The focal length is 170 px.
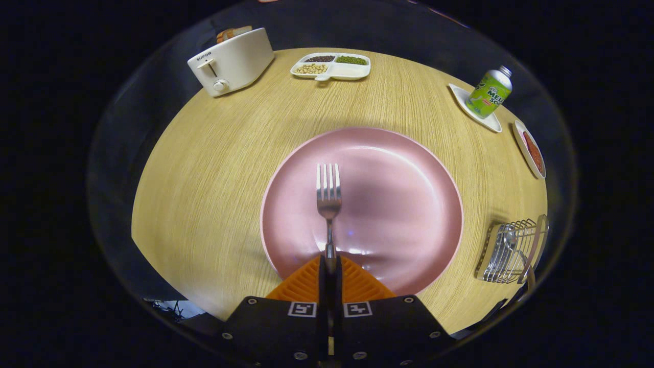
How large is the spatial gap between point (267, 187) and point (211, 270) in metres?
0.161

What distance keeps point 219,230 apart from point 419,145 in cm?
26.4

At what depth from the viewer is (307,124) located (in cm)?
21.3

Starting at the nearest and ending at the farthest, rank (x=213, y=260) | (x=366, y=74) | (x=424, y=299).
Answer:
1. (x=424, y=299)
2. (x=213, y=260)
3. (x=366, y=74)

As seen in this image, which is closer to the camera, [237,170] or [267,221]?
[267,221]

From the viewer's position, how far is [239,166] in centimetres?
19.7

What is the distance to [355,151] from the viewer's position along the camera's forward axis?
18.4 centimetres

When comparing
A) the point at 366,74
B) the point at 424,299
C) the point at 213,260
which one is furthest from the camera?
the point at 366,74

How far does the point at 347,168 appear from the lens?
180 mm

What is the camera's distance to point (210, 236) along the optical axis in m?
0.169

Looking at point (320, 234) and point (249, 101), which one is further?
point (249, 101)

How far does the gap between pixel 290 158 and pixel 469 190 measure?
234 mm

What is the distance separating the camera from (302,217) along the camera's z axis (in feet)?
0.540

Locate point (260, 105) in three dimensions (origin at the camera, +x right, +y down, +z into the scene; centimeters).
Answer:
(-12.2, -16.8, 23.4)

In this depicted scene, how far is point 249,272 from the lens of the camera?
0.154 m

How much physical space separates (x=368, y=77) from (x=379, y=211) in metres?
0.301

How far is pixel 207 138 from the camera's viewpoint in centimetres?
22.0

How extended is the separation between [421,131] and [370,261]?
21.2 cm

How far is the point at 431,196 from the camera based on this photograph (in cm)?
16.4

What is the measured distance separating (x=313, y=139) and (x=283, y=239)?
119 millimetres

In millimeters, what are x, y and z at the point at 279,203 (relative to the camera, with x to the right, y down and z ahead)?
(-51, 14, 159)

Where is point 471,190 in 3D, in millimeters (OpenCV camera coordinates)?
(196, -1, 174)
